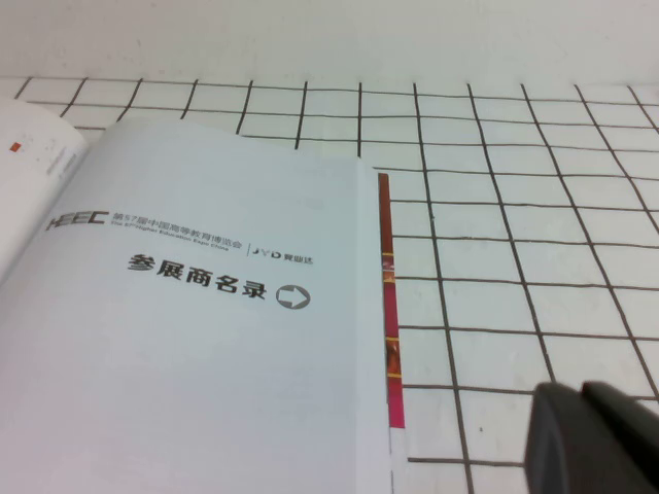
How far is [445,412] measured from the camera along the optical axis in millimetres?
295

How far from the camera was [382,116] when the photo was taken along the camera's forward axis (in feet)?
1.681

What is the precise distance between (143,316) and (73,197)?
0.125 m

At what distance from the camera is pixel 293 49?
53.7 centimetres

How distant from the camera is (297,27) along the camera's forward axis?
524mm

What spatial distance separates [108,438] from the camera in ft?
0.858

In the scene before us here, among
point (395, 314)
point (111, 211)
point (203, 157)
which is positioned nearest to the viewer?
point (395, 314)

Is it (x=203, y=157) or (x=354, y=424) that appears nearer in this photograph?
(x=354, y=424)

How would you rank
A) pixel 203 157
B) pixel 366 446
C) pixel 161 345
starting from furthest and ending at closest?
pixel 203 157 → pixel 161 345 → pixel 366 446

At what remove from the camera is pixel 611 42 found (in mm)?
537

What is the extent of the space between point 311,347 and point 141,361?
3.14 inches

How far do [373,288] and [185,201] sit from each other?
137 mm

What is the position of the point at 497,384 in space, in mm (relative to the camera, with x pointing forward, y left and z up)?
(309, -84, -61)

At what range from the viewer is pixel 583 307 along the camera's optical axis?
0.351m

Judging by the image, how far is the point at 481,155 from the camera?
0.470 meters

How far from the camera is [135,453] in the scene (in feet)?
0.842

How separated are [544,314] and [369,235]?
0.108m

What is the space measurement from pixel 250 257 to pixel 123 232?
0.078 meters

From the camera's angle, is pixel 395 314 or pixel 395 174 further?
pixel 395 174

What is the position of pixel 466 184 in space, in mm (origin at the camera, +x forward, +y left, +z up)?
(440, -99, 54)

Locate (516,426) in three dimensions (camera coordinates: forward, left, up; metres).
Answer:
(0.290, -0.087, -0.076)

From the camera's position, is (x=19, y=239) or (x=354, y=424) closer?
(x=354, y=424)

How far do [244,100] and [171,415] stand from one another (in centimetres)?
32.8
